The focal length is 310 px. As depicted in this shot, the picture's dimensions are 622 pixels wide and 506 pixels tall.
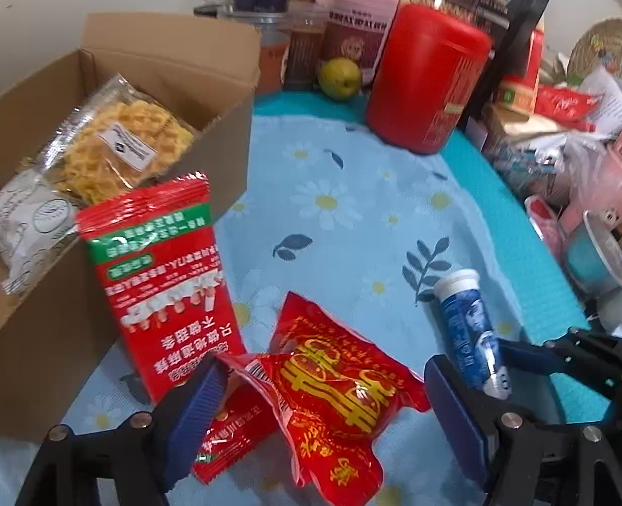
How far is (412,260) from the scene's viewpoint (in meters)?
0.217

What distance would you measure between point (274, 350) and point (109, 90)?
20.7 centimetres

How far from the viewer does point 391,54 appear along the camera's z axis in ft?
0.823

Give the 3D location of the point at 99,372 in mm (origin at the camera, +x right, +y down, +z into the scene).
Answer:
(-119, 64, 135)

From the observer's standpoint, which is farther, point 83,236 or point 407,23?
point 407,23

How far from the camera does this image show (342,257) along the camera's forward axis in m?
0.206

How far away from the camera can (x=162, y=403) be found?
77mm

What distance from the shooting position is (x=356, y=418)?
0.396 feet

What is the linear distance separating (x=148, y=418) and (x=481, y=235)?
10.12 inches

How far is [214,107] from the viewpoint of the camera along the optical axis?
18.6 cm

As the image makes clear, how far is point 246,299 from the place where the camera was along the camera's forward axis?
6.99 inches

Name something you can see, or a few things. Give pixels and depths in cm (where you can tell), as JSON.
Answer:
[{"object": "green fruit", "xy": [339, 76], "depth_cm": 32.2}, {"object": "long red packet", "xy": [162, 280], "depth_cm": 11.1}, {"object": "teal bowl", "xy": [593, 254]}, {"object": "cardboard box", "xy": [45, 351]}, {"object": "red canister", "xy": [426, 82], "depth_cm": 24.3}, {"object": "crinkled red snack packet", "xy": [339, 397], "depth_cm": 12.5}]

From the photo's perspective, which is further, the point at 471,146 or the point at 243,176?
the point at 471,146

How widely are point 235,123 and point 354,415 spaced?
0.162 metres

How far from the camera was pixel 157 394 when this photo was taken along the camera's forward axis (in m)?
0.109

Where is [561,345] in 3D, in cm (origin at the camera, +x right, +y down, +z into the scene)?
(15.9, 5.6, 14.4)

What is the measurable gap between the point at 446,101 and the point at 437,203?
0.343 feet

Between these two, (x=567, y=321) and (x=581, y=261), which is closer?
(x=567, y=321)
